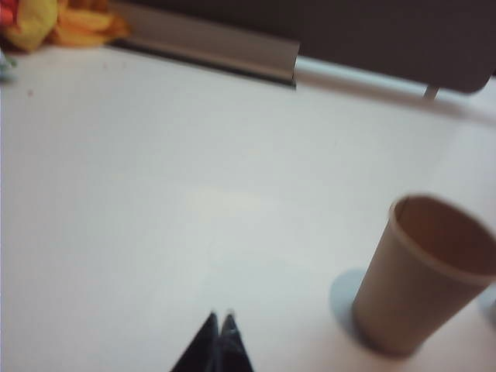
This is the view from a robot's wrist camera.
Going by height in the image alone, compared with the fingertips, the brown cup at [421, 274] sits higher.
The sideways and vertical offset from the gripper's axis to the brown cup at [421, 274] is 10.4 cm to the right and 6.2 cm down.
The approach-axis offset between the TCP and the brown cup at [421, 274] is 8.9 cm.
